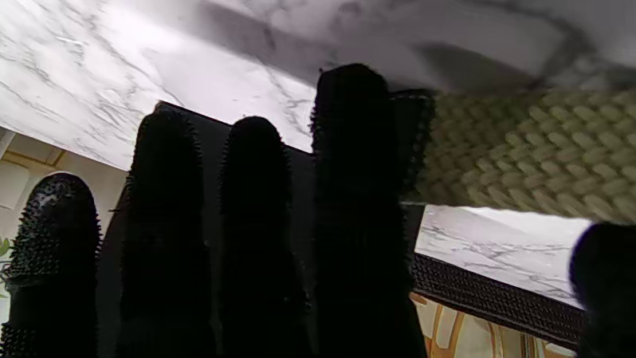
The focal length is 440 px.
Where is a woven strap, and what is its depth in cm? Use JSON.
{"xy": [634, 158], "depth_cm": 8.4}
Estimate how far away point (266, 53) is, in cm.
13.3
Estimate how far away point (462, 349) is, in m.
0.819
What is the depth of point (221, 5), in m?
0.115
